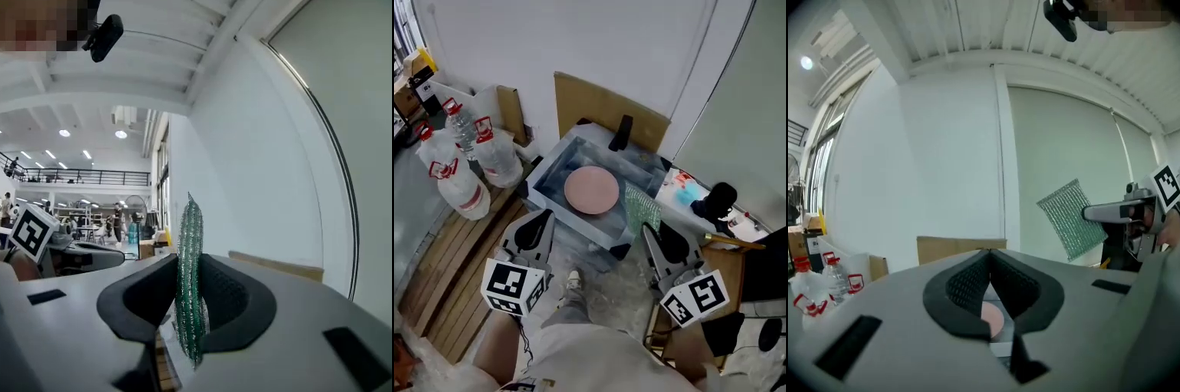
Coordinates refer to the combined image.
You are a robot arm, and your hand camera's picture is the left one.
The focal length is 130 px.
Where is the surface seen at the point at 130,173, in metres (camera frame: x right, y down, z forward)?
(-3.102, -1.024, 5.767)

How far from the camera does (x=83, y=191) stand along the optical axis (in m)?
4.909

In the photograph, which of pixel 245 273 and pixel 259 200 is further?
pixel 259 200

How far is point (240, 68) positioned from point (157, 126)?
14.066 ft

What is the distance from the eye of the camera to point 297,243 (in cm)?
46.8

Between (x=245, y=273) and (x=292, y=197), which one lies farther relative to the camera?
(x=292, y=197)

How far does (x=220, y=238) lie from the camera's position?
998 mm

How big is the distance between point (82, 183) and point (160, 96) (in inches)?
237.02

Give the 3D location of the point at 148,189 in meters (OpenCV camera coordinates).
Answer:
(-2.298, -0.297, 6.040)

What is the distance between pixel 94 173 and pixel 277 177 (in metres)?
6.920

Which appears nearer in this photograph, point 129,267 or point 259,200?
point 129,267

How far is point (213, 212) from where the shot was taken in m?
1.106

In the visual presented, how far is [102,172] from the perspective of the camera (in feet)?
17.300

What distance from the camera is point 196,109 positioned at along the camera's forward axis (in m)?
1.463

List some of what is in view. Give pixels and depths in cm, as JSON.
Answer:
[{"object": "scrubber", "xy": [189, 270], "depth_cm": 10.2}]

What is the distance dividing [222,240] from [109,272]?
3.256 feet

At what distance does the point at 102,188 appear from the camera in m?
5.262

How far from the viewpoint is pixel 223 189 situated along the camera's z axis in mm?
994
